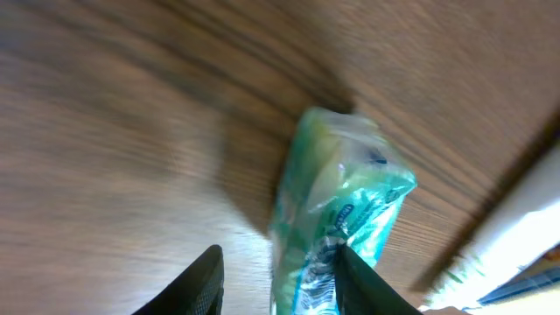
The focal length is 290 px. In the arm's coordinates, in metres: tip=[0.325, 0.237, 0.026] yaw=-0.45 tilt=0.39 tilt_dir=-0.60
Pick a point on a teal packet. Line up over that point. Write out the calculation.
Teal packet: pixel (348, 179)
Going straight down, the gripper lands at: (247, 201)
Gap right in the image ≈ 0.021 m
Gap up in the image ≈ 0.029 m
Image right, in the arm's axes = (cos(yaw), sin(yaw)) = (cos(-0.45), sin(-0.45)) = (0.900, -0.435)
Image up, in the arm's axes = (-sin(yaw), cos(yaw)) = (0.435, 0.900)
Move = gap right × image right + gap up × image up = 0.021 × (0.900, -0.435) + 0.029 × (0.435, 0.900) = (0.032, 0.017) m
New position = tip + move = (0.325, 0.237) + (0.032, 0.017) = (0.357, 0.254) m
Distance to move = √(0.032² + 0.017²) = 0.036 m
Lined up before moving (within 0.02 m)? 0.036 ≥ 0.02, so no
